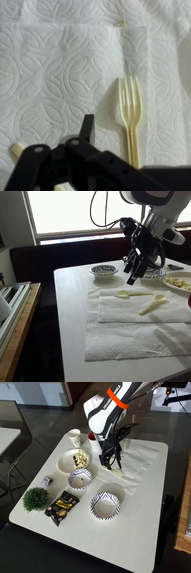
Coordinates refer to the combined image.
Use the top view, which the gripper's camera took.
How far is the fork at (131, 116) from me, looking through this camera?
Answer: about 22.1cm
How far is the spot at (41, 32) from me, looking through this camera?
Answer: about 23.3cm
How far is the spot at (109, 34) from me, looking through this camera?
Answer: about 23.5cm
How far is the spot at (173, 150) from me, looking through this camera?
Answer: about 23.0cm
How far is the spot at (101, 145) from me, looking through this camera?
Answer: about 23.0cm
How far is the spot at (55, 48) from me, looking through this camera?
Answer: about 23.2cm
